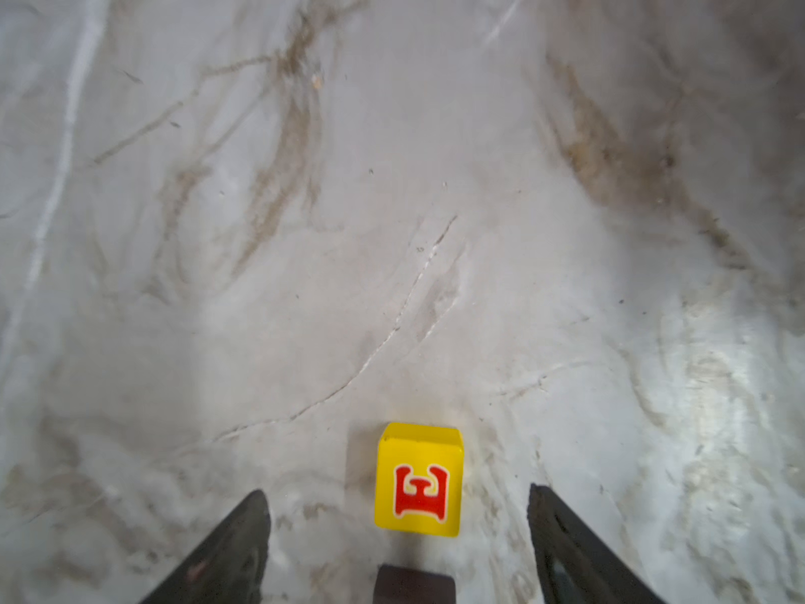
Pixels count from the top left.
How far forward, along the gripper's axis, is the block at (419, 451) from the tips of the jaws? Approximately 0.7 inches
